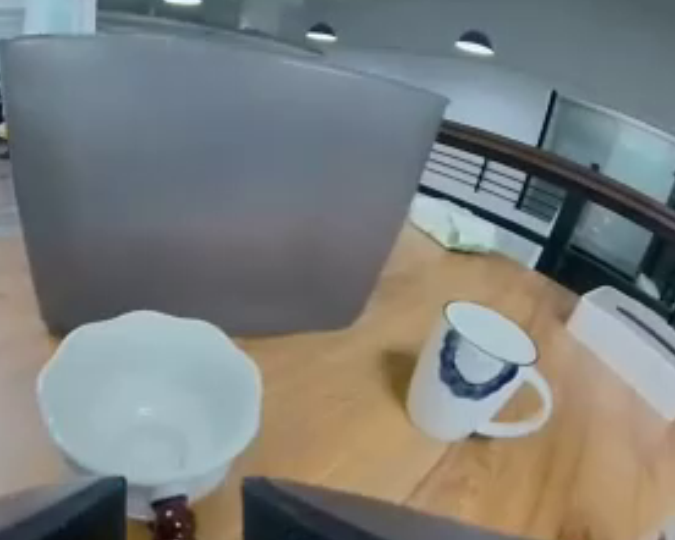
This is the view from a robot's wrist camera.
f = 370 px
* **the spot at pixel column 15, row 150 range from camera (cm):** 16.7
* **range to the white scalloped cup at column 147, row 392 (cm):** 17.7
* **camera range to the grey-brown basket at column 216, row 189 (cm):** 24.5
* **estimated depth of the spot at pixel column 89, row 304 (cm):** 23.8
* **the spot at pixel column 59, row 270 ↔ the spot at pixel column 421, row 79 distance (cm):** 692.3
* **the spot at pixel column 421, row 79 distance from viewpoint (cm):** 615.6
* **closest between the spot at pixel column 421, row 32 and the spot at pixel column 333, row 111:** spot at pixel column 333, row 111
